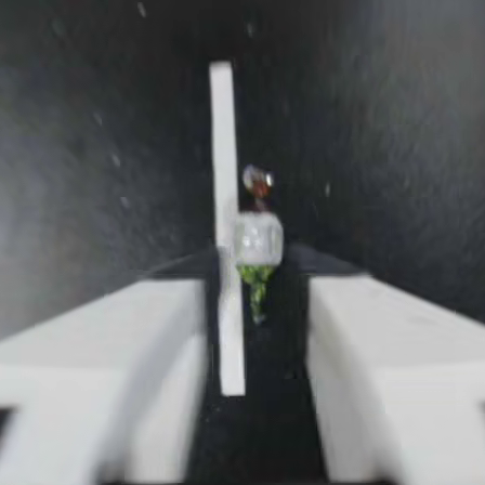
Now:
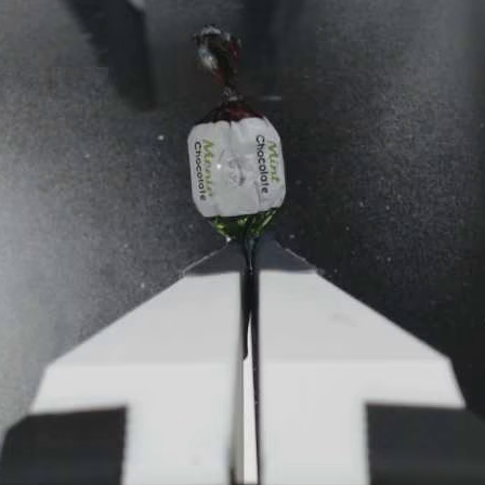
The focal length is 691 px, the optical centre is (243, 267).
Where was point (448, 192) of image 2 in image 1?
[463, 57]
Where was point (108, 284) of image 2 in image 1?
[75, 156]
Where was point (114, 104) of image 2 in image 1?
out of view
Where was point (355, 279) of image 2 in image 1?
[358, 150]
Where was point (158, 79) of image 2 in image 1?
out of view
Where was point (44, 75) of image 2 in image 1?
out of view
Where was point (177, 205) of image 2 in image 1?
[155, 72]
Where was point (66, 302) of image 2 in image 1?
[26, 176]
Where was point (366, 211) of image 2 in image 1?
[370, 78]
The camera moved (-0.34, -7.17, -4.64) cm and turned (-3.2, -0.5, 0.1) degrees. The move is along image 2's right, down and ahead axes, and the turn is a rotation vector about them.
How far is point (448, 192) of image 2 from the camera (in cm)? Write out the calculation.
In image 1: (463, 57)
Lens distortion: small
With the camera's turn undone = (463, 57) rotated by (3.2, 0.5, -0.1) degrees = (473, 13)
Shift in y = 13 - 192 = -179 px
Pixels from centre = 13 - 267 = -254 px
Depth = (focal length * move down - pixels from centre * move ahead) / shift = (691 * (-7.17) - (-254) * (-4.64)) / (-179) = (-4954.47 - 1178.56) / (-179) = -6133.03 / (-179) = 34.3 cm
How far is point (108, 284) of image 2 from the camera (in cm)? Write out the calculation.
In image 1: (75, 156)
Lens distortion: small
With the camera's turn undone = (75, 156) rotated by (3.2, 0.5, -0.1) degrees = (79, 117)
Shift in y = 117 - 284 = -167 px
Pixels from centre = 117 - 267 = -150 px
Depth = (focal length * move down - pixels from centre * move ahead) / shift = (691 * (-7.17) - (-150) * (-4.64)) / (-167) = (-4954.47 - 696) / (-167) = -5650.47 / (-167) = 33.8 cm
